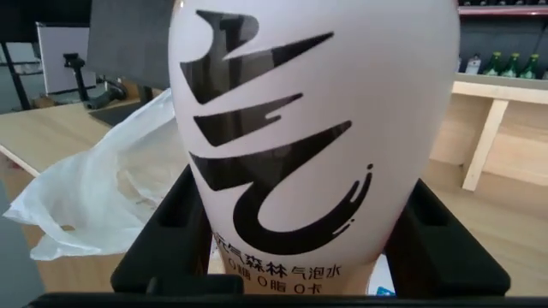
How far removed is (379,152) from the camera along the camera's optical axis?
6.2cm

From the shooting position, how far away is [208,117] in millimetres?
63

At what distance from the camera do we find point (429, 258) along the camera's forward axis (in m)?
0.069

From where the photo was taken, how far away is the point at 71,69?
107.9cm

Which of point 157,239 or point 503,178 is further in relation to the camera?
point 503,178

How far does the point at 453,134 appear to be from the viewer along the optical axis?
516 millimetres

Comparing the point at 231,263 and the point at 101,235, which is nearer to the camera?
the point at 231,263

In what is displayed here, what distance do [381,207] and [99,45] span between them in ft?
3.051

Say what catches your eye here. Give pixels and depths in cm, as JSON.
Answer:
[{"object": "bottle", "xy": [312, 138], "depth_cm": 5.8}]

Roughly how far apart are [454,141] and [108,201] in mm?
576

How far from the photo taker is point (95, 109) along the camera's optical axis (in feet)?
2.661

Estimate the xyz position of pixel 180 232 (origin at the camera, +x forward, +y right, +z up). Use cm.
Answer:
(7.6, -2.5, -2.2)

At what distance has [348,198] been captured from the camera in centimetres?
6.6

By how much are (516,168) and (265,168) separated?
59.7 centimetres

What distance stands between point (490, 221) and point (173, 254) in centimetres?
46.8

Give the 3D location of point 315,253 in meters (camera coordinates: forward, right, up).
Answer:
(0.073, 0.011, -0.026)

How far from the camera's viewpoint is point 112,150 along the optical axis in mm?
414

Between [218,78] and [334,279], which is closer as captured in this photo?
[218,78]
